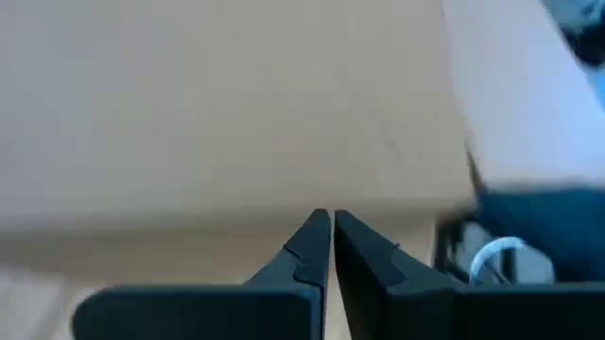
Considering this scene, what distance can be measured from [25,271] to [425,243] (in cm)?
47.7

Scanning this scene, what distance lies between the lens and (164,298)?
0.112 feet

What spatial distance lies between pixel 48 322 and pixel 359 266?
0.399m

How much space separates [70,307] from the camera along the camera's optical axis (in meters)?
0.327

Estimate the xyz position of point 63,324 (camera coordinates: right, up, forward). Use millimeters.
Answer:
(-255, -160, 320)

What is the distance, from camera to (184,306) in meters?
0.034

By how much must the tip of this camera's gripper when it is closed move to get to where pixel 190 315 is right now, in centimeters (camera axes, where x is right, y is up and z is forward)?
(-2.3, 0.3, -7.5)

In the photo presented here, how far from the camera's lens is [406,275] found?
2.45 inches

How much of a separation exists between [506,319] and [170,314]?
0.039 meters

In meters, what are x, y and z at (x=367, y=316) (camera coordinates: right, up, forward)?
(0.014, -0.032, 0.068)

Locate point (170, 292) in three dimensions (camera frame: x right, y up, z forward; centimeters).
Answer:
(-1.5, -1.3, 3.4)

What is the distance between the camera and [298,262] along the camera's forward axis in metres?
0.067

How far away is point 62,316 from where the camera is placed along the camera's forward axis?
12.70 inches

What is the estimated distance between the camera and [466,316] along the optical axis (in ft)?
0.116

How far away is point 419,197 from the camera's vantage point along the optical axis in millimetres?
422

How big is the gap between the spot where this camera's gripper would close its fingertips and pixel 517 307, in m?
0.076

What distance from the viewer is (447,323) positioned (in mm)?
38

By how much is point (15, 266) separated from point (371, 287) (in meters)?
0.435

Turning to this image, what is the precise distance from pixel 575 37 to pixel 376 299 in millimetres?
797

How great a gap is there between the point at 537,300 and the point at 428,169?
43.2cm
